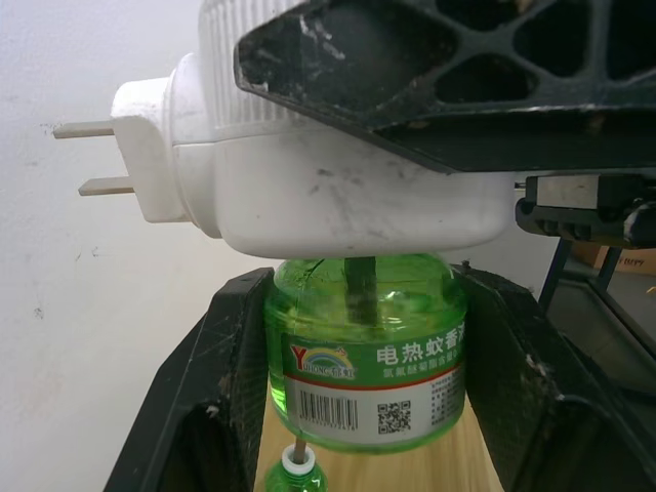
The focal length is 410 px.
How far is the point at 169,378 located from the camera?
61mm

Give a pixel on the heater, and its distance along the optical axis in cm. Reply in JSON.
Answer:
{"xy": [338, 195], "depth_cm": 5.9}

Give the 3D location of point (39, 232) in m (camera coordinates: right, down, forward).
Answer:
(-0.207, -0.012, 0.287)

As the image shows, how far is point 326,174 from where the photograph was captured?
0.059 metres

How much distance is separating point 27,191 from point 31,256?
0.152ft

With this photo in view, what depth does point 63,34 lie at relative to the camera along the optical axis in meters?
0.285

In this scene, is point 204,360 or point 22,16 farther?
point 22,16

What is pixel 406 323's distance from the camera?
71 millimetres

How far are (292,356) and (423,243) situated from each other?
3.1cm

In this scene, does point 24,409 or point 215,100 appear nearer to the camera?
point 215,100

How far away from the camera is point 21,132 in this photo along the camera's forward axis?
266 millimetres

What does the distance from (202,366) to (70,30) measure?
0.334 meters

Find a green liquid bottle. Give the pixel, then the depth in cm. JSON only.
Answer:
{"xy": [363, 359], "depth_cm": 7.0}

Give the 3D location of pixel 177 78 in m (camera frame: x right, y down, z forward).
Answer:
(-0.025, -0.028, 0.067)

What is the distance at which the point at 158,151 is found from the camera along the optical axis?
73 millimetres

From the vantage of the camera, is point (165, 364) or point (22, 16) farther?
point (22, 16)

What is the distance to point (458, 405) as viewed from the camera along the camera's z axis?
8.0 cm

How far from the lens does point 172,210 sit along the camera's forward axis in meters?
0.083
